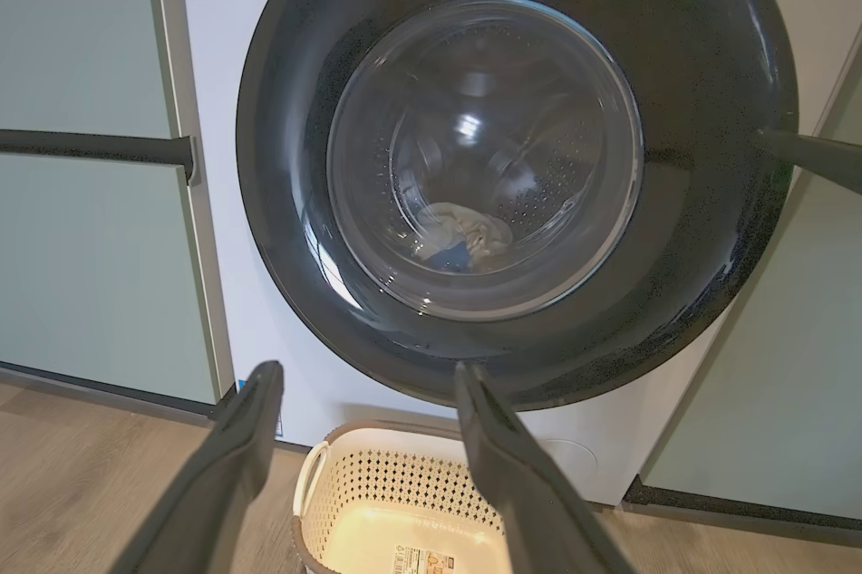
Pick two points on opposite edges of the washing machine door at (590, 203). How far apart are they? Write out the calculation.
True size ≈ 49.0 cm
Opposite edges: (244, 203), (783, 203)
Size in pixels = 783 - 244 = 539 px
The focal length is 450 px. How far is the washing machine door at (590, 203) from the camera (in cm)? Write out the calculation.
Distance from the camera = focal length × true size / size in pixels = 450 × 49.0 / 539 = 40.9 cm
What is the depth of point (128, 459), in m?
0.713
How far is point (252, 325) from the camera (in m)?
0.608
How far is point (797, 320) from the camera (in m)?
0.452
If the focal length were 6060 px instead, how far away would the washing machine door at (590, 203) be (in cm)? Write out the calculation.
Distance from the camera = focal length × true size / size in pixels = 6060 × 49.0 / 539 = 550.9 cm
